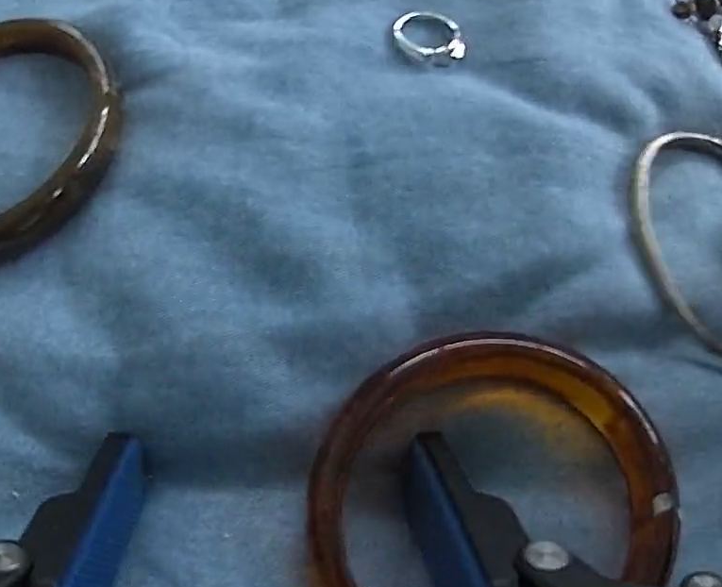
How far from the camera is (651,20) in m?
0.17

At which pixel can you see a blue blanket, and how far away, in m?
(266, 223), 0.122 m

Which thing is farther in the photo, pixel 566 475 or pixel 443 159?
pixel 443 159

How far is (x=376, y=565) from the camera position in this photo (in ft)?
0.33

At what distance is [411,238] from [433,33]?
0.07 metres

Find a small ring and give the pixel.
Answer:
(427,37)

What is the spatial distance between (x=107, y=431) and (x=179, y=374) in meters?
0.02

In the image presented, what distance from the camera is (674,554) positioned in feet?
0.32

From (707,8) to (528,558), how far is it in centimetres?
20.8

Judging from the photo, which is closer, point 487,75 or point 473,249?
point 473,249

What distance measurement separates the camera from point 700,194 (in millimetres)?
140

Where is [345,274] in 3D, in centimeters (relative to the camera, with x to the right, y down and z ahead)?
(-0.3, -0.4, 12.0)

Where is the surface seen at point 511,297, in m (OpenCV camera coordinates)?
(0.032, 0.001, 0.122)

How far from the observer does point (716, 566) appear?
0.10 m

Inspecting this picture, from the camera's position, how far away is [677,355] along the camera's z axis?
12.1 centimetres

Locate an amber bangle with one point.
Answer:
[647, 447]

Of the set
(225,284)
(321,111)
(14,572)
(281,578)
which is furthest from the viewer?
(321,111)

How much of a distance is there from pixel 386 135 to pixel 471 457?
0.08 metres

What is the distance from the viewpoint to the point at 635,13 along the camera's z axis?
0.17 meters

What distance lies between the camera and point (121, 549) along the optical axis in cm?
8.7
